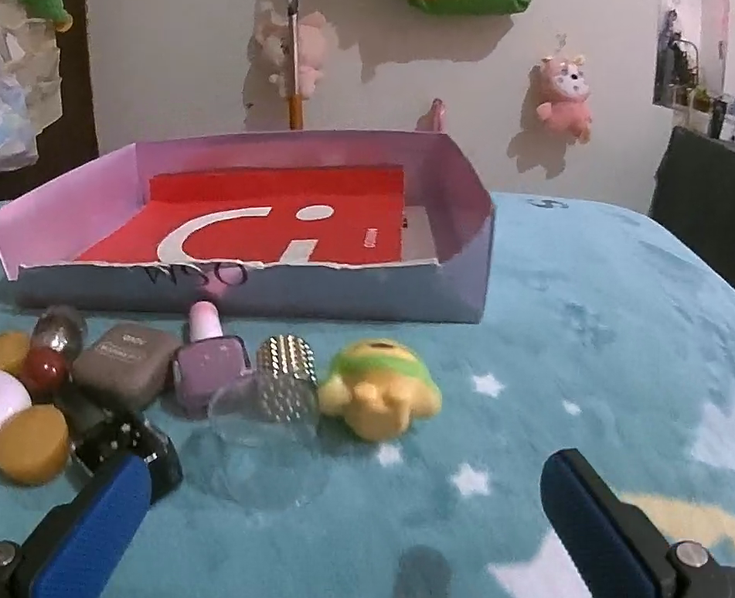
sensor-to-spot at pixel (x=93, y=97) distance (inches):
48.5
less depth (the spot at pixel (x=285, y=311) vs the spot at pixel (x=388, y=78)):
spot at pixel (x=285, y=311)
the spot at pixel (x=474, y=340) depth (from camera) (inches):
9.7
far object the spot at pixel (x=699, y=326) vs the spot at pixel (x=326, y=26):
spot at pixel (x=326, y=26)
depth of the spot at pixel (x=525, y=76) (inches):
47.2
distance the spot at pixel (x=699, y=326) to the spot at pixel (x=93, y=97) (inches):
63.2
distance from the spot at pixel (x=474, y=340) to the spot at pixel (x=388, y=78) (inches):
45.9
